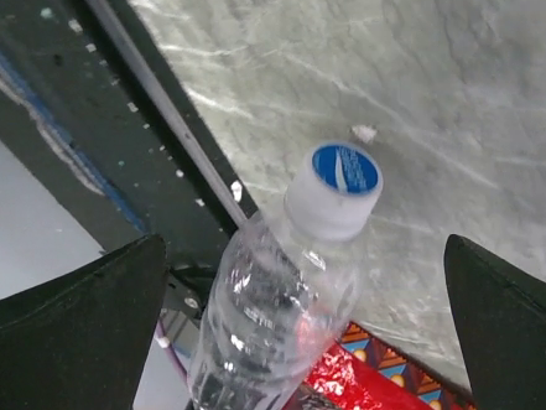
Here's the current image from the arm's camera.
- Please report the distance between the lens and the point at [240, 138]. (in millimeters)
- 218 mm
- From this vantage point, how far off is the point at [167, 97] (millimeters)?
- 221 mm
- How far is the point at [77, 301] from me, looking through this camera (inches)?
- 3.9 in
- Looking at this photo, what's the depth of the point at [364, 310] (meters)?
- 0.283 m
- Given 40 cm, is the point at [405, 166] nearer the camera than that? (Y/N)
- Y
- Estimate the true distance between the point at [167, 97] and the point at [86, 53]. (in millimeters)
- 39 mm
